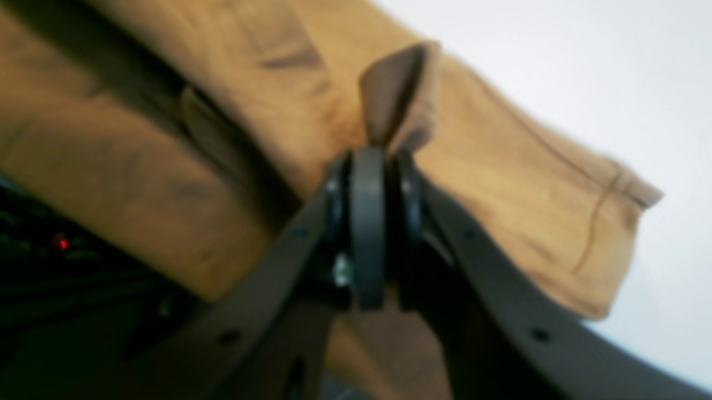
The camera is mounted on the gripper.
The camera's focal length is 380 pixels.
So how far away from us is pixel column 138, row 385 in this picture? Answer in m.
0.050 m
Depth estimate for pixel column 162, row 87, please. Answer in m.
0.158 m
What depth does the camera see pixel column 217, row 313 at? Answer in m.
0.064 m
Give the depth of pixel column 674, row 93 relative to the camera. Answer in m.
0.244 m
How far is pixel column 217, row 313 away from pixel column 701, row 40? Answer in m.
0.347 m
What depth does the camera see pixel column 153, row 153 at? Answer in m.
0.156 m
